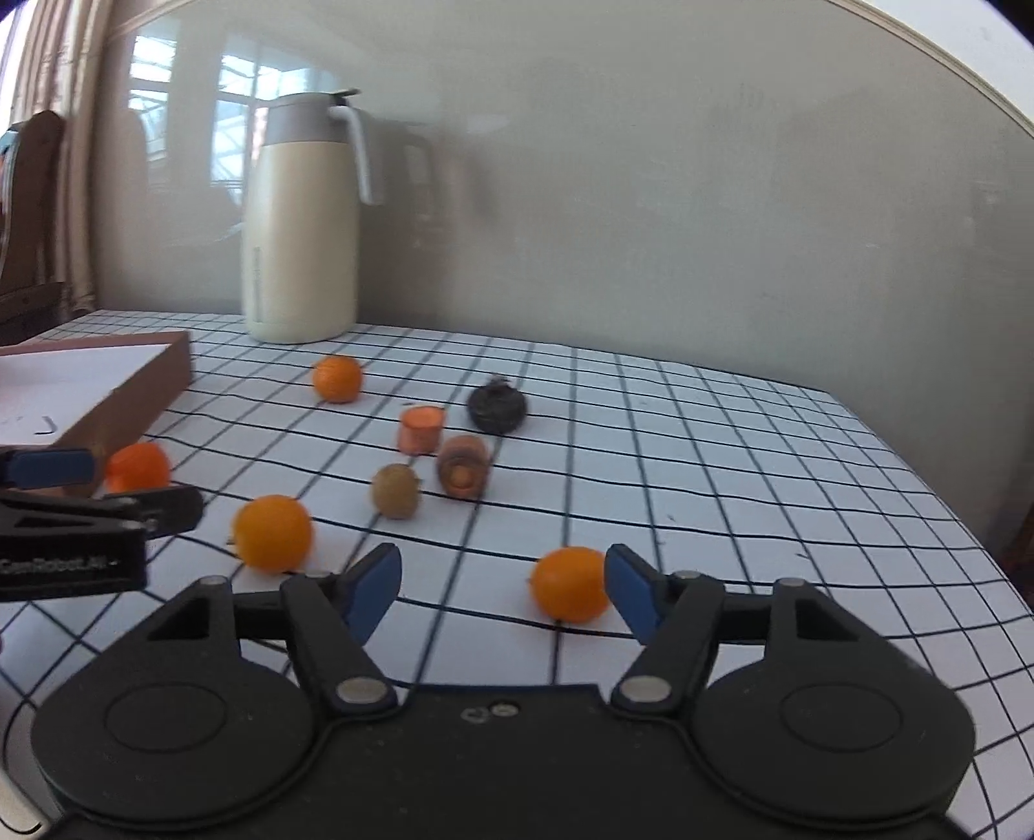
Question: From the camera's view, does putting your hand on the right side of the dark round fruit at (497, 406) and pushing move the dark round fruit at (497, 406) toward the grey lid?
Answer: Yes.

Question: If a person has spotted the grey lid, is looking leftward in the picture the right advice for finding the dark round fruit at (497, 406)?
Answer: No.

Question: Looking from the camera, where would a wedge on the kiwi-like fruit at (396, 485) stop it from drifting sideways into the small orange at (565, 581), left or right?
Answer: Right.

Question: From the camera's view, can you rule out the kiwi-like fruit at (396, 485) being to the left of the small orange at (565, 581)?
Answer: No.

